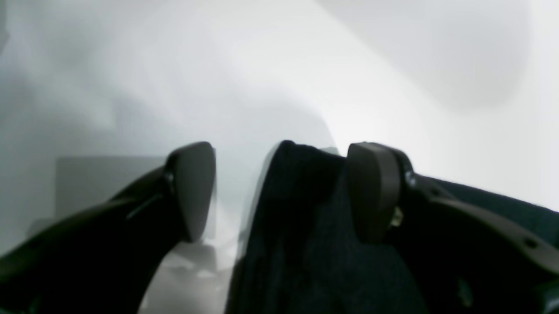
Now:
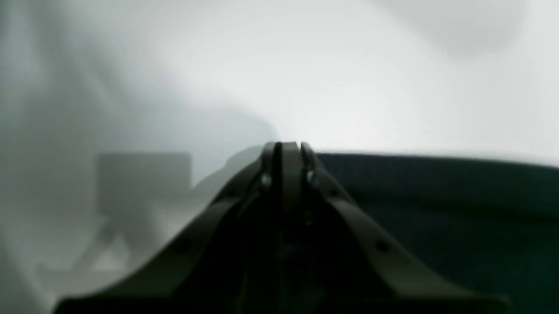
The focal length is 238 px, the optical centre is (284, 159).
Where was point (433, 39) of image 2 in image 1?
[447, 85]
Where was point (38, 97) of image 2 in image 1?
[25, 107]
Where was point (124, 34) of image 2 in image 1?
[132, 49]
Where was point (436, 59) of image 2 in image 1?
[448, 103]
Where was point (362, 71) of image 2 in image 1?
[378, 110]
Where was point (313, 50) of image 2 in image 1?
[331, 85]
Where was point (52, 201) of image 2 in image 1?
[29, 225]
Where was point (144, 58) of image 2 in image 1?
[152, 76]
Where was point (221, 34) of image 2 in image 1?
[238, 59]
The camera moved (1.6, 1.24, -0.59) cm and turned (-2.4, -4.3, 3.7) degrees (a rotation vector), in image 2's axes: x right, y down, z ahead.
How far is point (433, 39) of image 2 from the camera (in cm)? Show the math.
In image 1: (447, 85)
Lens distortion: small
Corrected for the turn = (447, 85) rotated by (2.4, 4.3, -3.7) degrees = (472, 58)
Shift in x = 472 - 433 = 39 px
Pixels from centre = 472 - 284 = 188 px
Depth = (focal length * move right - pixels from centre * move ahead) / shift = (238 * 1.6 - 188 * (-0.59)) / 39 = (380.8 - (-110.92)) / 39 = 491.72 / 39 = 12.6 cm
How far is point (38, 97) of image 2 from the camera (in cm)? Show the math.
In image 1: (25, 107)
Lens distortion: too large to triangulate
Depth ~ 13.3 cm
